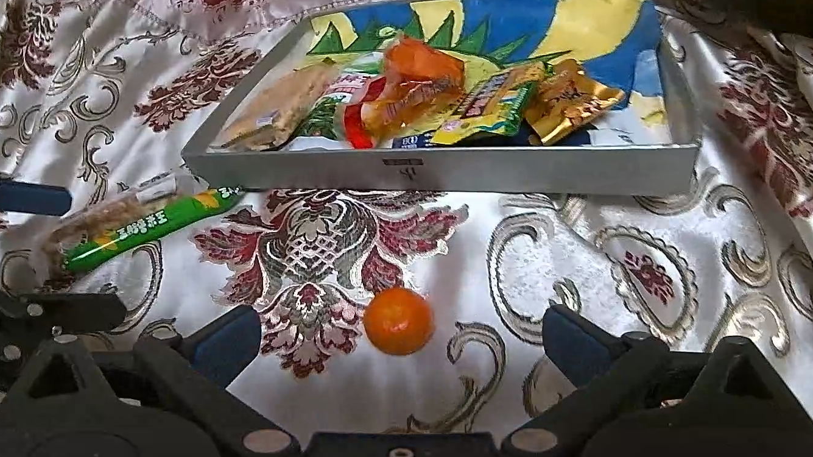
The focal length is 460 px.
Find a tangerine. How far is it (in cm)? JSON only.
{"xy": [397, 320], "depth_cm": 21.7}
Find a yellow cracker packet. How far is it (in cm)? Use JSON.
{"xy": [570, 100], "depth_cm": 26.2}
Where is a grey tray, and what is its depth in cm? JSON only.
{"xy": [584, 169], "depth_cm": 23.3}
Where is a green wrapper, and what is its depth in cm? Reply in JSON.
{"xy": [188, 210], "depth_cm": 30.0}
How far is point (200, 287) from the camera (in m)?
0.26
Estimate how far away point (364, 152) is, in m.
0.27
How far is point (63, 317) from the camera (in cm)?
15.2
